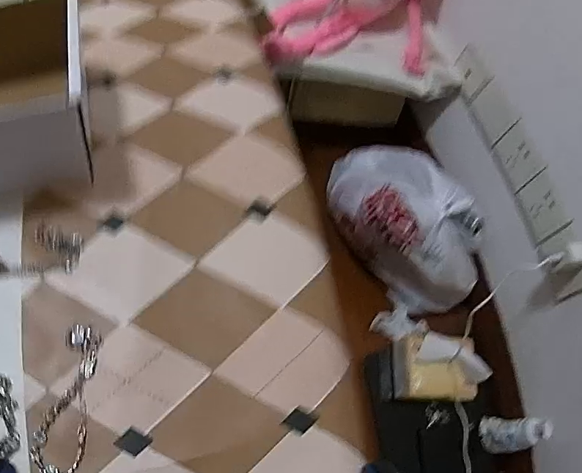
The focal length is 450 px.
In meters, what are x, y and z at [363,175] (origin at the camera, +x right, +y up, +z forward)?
(0.125, 0.106, 0.766)

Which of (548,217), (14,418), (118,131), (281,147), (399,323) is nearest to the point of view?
(14,418)

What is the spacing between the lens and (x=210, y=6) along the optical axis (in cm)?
36.2

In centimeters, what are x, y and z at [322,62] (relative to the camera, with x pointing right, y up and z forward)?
(6.6, 30.1, 74.4)

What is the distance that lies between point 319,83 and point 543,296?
0.504 meters

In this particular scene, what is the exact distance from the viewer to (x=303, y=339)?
0.237 meters

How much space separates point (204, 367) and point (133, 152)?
0.140 meters

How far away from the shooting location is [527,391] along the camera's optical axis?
67.7 cm

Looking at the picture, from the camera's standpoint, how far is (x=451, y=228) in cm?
68.6

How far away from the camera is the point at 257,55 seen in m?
0.340

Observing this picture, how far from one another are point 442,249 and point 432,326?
0.168 m

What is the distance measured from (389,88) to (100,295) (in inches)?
27.82

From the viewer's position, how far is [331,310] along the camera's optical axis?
25.1cm

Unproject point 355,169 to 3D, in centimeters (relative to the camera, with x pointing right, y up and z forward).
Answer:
(11.4, 11.8, 78.4)

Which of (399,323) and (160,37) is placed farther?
(399,323)

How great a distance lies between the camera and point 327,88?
779 millimetres

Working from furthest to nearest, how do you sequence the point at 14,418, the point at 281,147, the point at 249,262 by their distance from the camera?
1. the point at 281,147
2. the point at 249,262
3. the point at 14,418

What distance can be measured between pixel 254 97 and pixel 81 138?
13.7 cm

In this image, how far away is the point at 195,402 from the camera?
20.6cm

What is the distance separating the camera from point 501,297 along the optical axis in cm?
74.5

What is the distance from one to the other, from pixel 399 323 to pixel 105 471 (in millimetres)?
626

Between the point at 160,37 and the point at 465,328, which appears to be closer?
the point at 160,37

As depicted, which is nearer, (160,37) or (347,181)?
(160,37)
